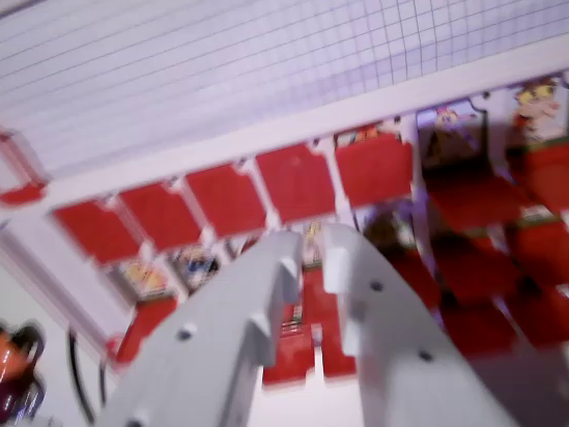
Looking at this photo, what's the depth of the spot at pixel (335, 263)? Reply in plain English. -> The camera is 8.9 cm from the spot at pixel (335, 263).
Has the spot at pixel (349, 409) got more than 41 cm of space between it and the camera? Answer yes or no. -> no
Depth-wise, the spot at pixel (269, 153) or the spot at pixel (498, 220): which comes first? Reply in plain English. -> The spot at pixel (498, 220) is nearer.
